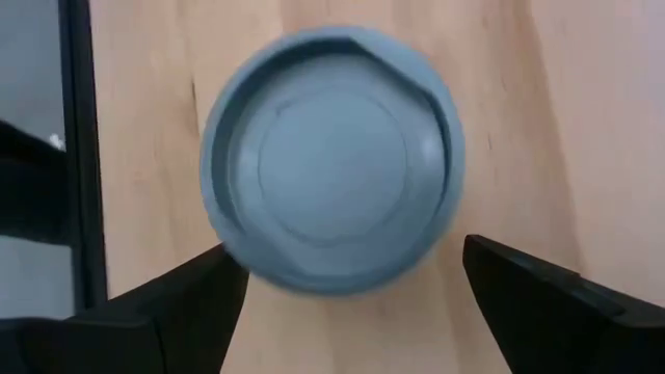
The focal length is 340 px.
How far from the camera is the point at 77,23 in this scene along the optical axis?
16.6 cm

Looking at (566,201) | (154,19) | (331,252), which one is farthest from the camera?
(154,19)

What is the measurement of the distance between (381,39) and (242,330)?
4.59 inches

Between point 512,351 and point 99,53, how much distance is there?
0.675ft

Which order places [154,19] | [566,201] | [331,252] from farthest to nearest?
1. [154,19]
2. [566,201]
3. [331,252]

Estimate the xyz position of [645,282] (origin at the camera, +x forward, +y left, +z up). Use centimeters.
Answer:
(10.8, -10.2, -3.0)

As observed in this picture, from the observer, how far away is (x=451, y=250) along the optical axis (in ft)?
0.396

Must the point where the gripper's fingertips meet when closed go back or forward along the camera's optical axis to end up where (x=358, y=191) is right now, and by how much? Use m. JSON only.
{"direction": "back", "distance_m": 0.033}

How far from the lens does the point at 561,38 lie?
0.393 feet

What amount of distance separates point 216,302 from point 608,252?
0.123m

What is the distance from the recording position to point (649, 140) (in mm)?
111

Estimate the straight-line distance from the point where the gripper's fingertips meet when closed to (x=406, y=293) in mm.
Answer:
29

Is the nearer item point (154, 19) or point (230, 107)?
point (230, 107)

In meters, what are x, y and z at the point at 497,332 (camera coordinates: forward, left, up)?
(0.090, -0.045, -0.039)

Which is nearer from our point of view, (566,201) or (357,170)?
(357,170)

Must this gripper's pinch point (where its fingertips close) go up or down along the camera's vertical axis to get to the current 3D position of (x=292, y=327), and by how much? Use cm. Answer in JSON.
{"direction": "down", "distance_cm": 3.5}

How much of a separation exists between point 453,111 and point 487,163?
60 mm

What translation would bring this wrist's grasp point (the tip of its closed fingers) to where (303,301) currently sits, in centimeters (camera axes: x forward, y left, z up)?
(2.0, 2.1, -2.5)

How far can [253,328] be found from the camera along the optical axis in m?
0.132

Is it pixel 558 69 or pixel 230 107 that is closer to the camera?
pixel 230 107

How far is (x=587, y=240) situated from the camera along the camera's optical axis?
112 millimetres

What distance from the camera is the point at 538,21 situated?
0.122 meters

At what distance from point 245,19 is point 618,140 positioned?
0.151 metres

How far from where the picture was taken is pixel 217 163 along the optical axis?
7.7 cm

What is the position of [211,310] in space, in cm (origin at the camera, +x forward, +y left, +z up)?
(7.8, 2.8, -2.8)

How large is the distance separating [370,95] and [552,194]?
81mm

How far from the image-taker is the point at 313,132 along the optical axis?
79 mm
